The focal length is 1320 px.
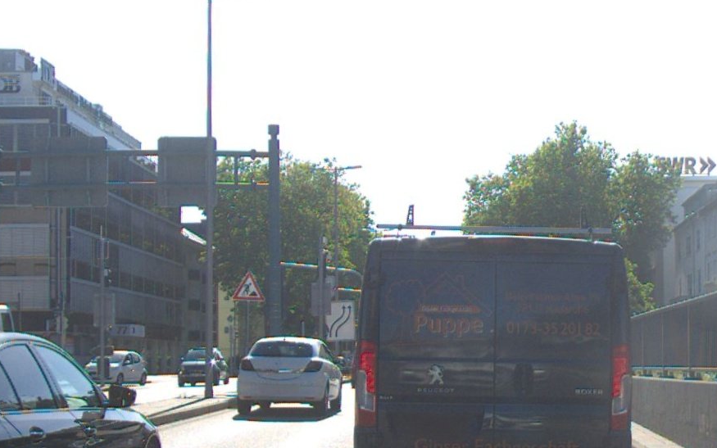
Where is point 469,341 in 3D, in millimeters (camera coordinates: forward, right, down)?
(9261, 777, 785)

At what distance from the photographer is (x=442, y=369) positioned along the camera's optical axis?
9.15 m

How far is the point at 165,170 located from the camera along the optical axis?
132ft

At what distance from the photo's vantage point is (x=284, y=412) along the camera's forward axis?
87.4 feet

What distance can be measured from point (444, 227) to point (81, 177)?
3198 centimetres

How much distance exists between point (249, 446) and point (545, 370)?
936cm

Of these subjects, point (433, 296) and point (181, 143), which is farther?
point (181, 143)

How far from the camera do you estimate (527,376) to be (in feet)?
30.3

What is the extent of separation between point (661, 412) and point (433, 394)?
9.53 m

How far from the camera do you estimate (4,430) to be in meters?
7.15

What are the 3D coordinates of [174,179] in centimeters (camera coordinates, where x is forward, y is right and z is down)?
(4018, -538, -121)

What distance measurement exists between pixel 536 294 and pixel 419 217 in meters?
1.11

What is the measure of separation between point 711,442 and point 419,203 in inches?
238

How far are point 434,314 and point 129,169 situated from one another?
31.5 m

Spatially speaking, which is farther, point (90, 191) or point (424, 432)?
point (90, 191)

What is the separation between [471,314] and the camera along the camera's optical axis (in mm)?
9295

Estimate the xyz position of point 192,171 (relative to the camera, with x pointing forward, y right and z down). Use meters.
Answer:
(40.19, -4.88, -1.44)

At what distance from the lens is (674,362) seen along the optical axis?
1885 centimetres

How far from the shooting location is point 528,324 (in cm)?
926

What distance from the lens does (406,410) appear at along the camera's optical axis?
30.3 ft
